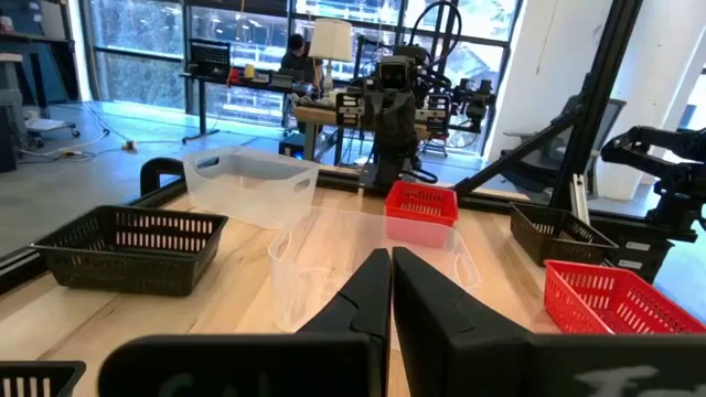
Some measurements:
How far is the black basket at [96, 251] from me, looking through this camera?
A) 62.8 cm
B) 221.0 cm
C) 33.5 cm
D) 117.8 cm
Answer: C
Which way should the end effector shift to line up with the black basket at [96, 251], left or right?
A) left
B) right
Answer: A
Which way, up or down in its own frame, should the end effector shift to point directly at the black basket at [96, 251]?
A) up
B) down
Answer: B
